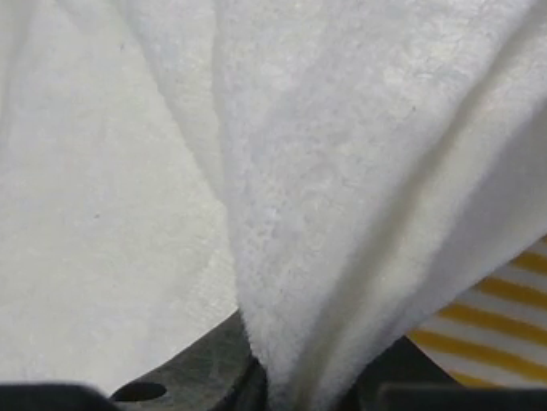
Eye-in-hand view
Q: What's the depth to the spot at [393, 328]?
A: 9.2 centimeters or so.
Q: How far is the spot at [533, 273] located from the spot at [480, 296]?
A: approx 2.6 centimeters
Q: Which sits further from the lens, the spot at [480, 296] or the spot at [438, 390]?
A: That's the spot at [480, 296].
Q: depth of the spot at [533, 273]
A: About 27.9 centimeters from the camera.
